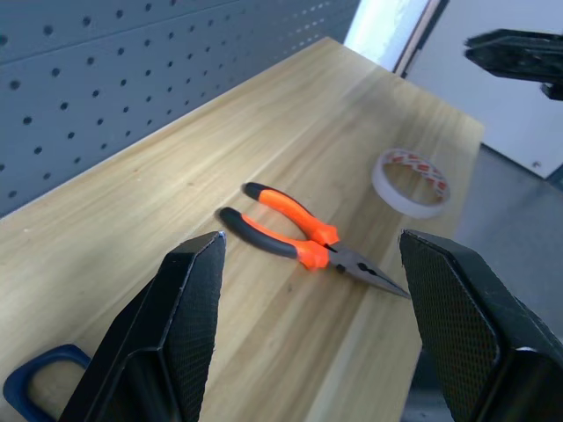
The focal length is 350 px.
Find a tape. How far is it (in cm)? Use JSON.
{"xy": [403, 157], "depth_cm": 40.8}
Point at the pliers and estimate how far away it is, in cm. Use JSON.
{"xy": [323, 250], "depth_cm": 27.7}
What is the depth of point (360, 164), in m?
0.390
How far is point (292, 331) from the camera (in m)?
0.248
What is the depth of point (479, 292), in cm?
6.6
